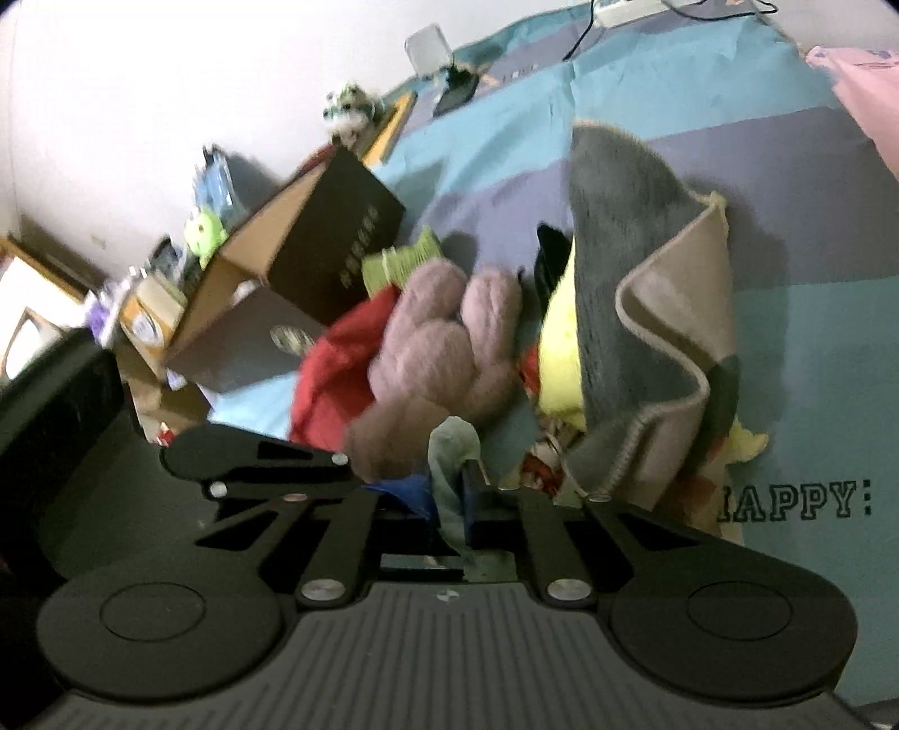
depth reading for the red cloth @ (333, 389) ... 23.8 centimetres
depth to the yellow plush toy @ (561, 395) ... 18.3 centimetres
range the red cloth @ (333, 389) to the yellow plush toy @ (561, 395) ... 13.0 centimetres
